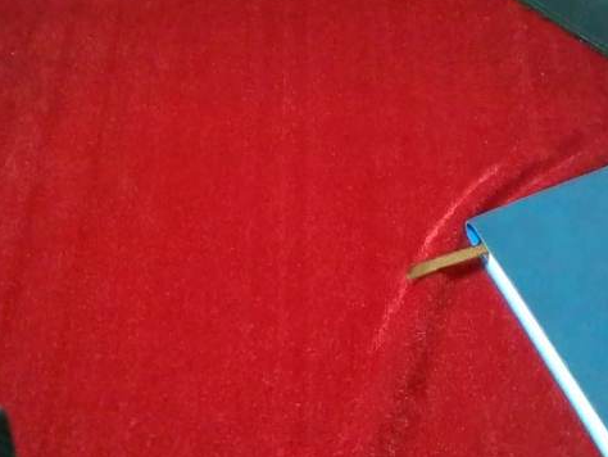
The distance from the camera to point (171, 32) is 49.9 centimeters.
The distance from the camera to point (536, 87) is 47.0 centimeters.
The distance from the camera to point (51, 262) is 39.4 centimeters.
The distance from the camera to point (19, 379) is 35.4 centimeters.
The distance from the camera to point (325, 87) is 47.0 centimeters.
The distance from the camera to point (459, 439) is 33.5 centimeters.
